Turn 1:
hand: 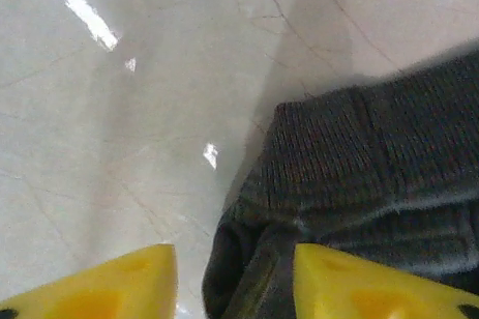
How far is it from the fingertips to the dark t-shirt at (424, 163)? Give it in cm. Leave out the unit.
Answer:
4.7
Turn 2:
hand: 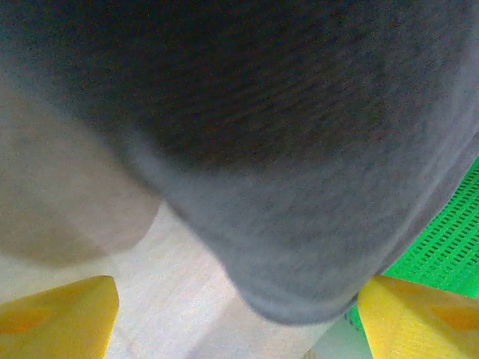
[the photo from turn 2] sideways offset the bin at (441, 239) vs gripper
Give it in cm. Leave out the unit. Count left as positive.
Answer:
-25.6
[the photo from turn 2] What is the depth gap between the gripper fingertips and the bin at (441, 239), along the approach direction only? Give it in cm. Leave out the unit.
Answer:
22.3
